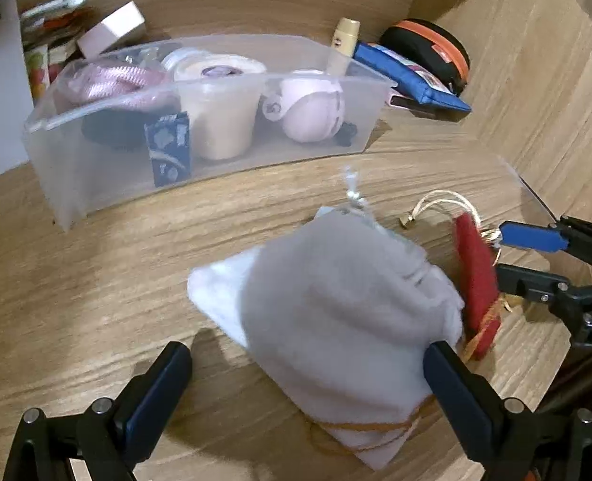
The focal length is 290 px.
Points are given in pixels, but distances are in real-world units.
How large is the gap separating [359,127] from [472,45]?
0.326 metres

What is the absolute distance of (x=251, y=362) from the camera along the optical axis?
0.412ft

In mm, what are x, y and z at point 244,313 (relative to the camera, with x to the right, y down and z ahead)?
(-24, 33, 129)

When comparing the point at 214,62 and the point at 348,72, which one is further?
the point at 348,72

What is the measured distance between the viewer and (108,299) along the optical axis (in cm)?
13.1

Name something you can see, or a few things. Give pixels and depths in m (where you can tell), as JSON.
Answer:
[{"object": "clear plastic bin", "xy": [70, 184]}, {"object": "grey drawstring pouch", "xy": [332, 316], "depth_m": 0.115}]

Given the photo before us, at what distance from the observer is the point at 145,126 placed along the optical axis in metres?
0.140

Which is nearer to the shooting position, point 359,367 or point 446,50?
point 359,367

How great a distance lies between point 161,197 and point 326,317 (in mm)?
139

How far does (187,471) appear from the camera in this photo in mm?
88

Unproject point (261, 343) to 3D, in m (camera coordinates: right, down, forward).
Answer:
(-0.015, 0.045, 0.122)

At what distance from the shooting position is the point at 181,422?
0.332 feet

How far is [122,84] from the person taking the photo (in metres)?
0.136

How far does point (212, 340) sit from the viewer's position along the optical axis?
0.129 m

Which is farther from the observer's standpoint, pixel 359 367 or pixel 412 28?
pixel 412 28

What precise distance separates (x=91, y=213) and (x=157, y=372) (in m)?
0.137

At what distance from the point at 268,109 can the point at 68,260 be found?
15.6 cm

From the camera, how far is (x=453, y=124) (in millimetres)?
392
